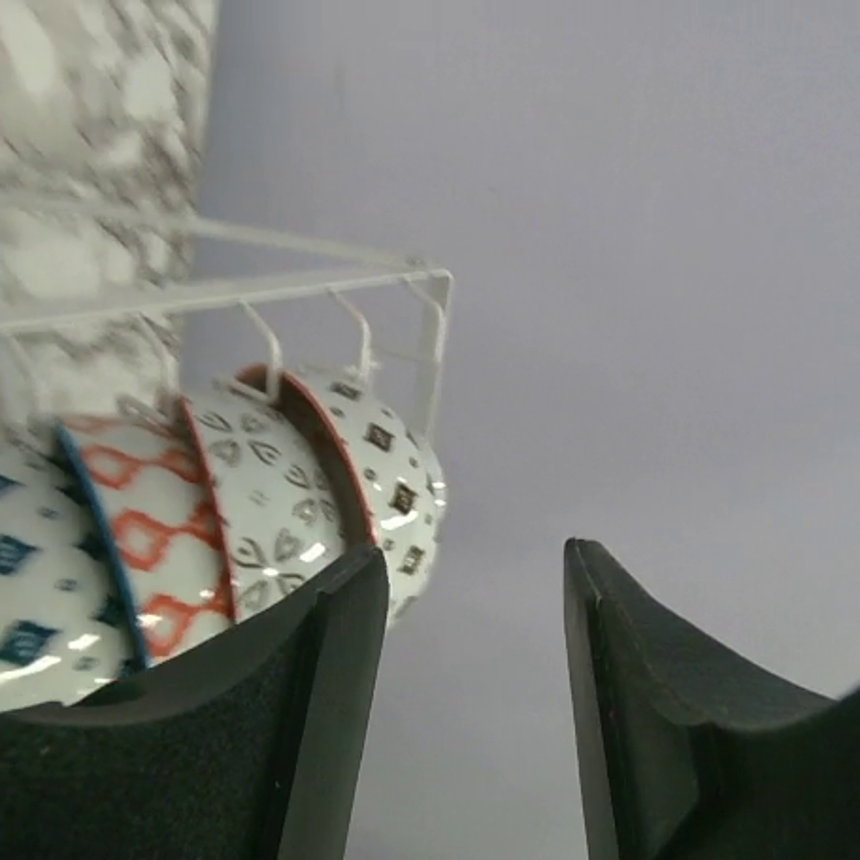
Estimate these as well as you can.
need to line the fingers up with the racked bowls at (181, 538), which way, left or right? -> Left.
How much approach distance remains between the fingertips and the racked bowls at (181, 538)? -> About 35 millimeters.
